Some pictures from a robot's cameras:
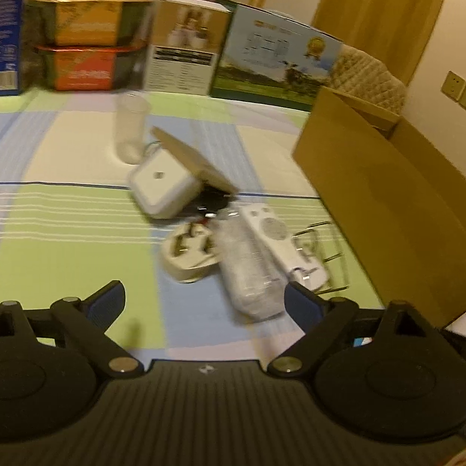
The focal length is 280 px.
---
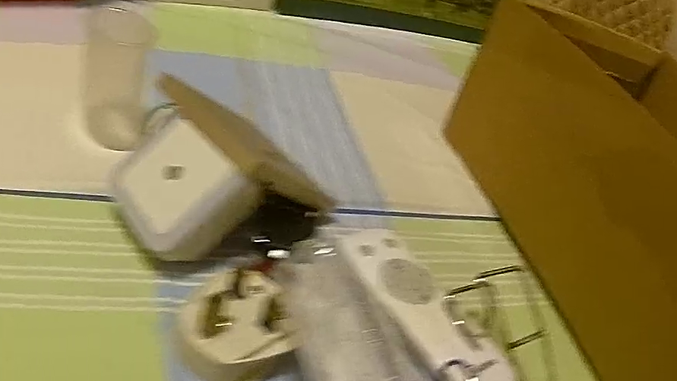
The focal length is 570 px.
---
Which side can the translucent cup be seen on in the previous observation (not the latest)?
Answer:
left
